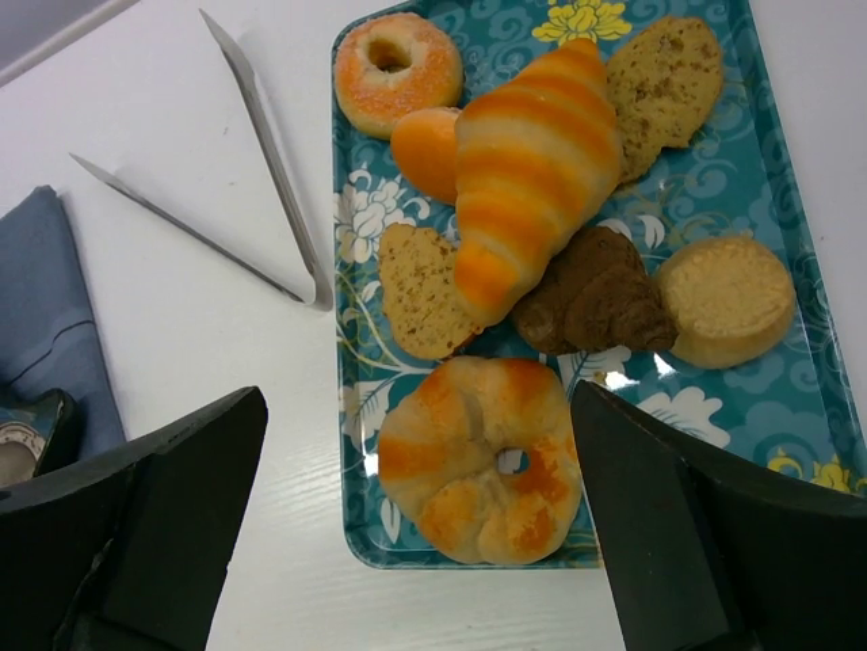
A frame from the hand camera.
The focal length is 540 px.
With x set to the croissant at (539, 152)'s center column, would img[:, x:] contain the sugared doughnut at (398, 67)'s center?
no
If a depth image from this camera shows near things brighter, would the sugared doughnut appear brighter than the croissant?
no
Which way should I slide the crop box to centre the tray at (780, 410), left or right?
right
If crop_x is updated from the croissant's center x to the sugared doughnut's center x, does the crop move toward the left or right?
left
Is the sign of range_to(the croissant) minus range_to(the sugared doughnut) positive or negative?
negative
